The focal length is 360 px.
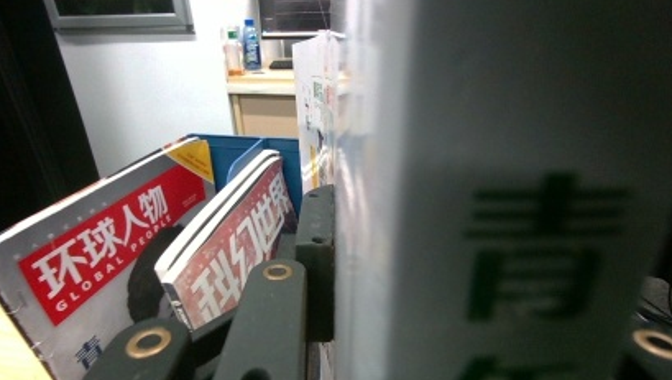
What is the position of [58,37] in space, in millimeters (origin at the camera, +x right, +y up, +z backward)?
(-1158, 637, -1475)

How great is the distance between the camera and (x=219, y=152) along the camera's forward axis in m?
0.367

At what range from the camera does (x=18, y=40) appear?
1.246 meters

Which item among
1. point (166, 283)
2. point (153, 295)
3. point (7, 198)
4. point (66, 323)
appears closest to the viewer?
point (166, 283)

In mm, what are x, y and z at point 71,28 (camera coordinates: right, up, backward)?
(-1079, 657, -1443)

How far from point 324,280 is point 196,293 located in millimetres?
135

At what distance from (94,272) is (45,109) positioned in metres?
1.500

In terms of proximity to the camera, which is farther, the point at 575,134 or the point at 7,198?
the point at 7,198

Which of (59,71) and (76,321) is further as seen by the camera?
(59,71)

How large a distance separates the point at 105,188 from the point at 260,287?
23.6 cm

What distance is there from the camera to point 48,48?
1259mm

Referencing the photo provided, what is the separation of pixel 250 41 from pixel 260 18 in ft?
0.784

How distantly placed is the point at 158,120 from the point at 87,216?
1516 millimetres

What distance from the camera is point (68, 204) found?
0.230 meters

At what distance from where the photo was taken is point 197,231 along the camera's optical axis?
225 mm

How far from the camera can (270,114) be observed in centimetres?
150.2

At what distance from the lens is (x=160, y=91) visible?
1.518m

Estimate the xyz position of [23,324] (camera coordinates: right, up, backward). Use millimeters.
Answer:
(-178, -77, -200)

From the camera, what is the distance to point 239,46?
1.468m

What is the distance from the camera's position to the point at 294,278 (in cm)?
8.2

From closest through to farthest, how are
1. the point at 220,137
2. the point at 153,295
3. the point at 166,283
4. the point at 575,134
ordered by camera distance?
the point at 575,134, the point at 166,283, the point at 153,295, the point at 220,137

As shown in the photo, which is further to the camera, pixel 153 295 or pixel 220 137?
pixel 220 137

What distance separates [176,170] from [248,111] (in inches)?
48.68
